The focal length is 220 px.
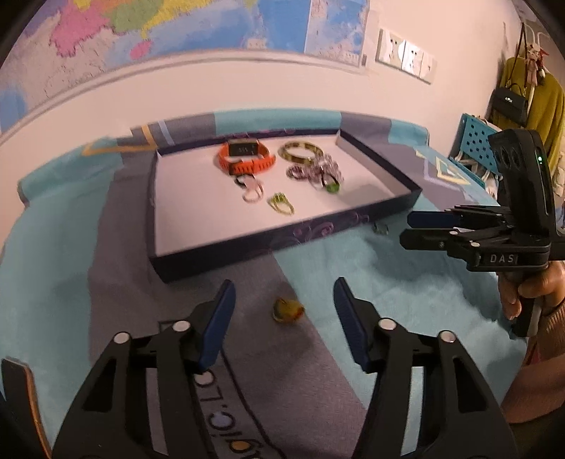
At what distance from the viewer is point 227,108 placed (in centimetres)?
32.1

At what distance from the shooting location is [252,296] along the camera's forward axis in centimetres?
15.0

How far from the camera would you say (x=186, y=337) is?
69 mm

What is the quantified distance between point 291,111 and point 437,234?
0.326 m

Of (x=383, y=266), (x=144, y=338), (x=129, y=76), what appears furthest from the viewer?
(x=129, y=76)

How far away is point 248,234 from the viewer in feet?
0.493

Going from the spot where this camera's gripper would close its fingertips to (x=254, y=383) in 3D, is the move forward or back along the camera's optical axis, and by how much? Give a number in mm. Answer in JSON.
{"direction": "back", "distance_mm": 25}

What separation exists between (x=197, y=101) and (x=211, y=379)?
36.6 centimetres

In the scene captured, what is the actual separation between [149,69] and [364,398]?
1.479ft

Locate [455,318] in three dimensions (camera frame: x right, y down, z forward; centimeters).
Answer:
(15.9, 8.4, 14.2)

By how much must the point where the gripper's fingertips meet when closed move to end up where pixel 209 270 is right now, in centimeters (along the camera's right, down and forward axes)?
(-5.6, -0.2, 2.7)

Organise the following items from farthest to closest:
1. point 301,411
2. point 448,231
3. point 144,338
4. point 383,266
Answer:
1. point 383,266
2. point 448,231
3. point 301,411
4. point 144,338

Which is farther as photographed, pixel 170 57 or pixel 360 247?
pixel 170 57

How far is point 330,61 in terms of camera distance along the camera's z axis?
322 mm

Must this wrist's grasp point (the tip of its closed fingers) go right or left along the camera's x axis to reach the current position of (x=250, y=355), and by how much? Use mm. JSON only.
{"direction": "left", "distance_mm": 21}

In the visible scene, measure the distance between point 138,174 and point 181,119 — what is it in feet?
0.389

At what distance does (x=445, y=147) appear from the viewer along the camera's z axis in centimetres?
65.9

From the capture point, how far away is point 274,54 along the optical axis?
0.282 metres

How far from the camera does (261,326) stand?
0.135m

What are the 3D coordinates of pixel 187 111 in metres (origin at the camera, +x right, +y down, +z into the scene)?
(-0.158, -0.191, 0.294)

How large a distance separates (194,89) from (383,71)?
1.341ft

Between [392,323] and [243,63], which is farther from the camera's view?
[243,63]

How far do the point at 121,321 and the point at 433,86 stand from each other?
820 mm

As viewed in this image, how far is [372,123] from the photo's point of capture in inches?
17.16

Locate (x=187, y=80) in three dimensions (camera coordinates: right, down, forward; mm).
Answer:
(-152, -232, 259)

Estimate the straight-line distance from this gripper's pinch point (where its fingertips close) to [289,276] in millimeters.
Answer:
35

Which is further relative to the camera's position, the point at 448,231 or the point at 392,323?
the point at 448,231
